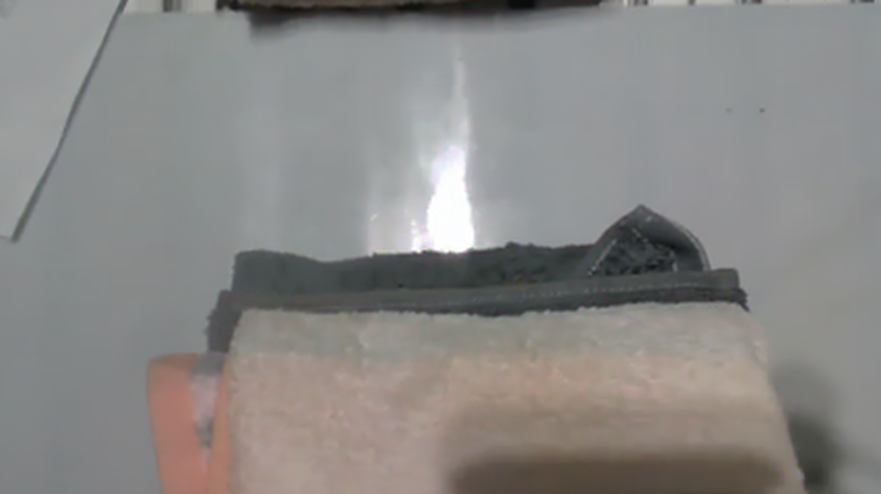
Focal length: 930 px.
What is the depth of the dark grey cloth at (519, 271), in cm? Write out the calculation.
Real size ≈ 16.4 cm
Edges: (220, 296), (704, 256)
Size in the image = √((704 − 220)² + (296 − 256)²) = 486 px
Depth = focal length × real size ÷ size in the image = 930 × 16.4 ÷ 486 = 31.4 cm
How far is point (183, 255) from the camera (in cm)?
36.6
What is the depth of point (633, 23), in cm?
37.3
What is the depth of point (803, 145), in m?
0.369
